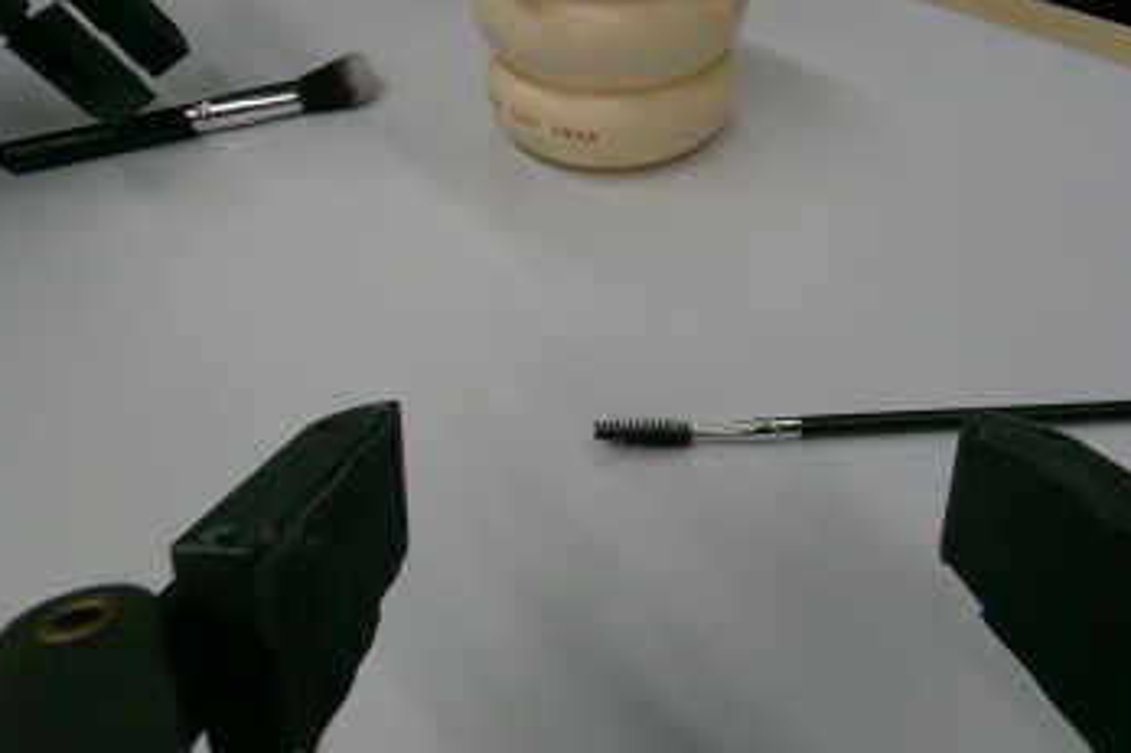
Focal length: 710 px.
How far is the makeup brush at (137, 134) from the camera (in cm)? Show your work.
Real size ≈ 15.5 cm
Edges: (5, 168), (371, 76)
Apparent size = √((371 − 5)² + (168 − 76)²) = 377 px
Distance = focal length × real size / apparent size = 710 × 15.5 / 377 = 29.2 cm
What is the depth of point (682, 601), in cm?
16.9
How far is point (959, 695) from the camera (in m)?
0.15
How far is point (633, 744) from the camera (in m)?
0.15
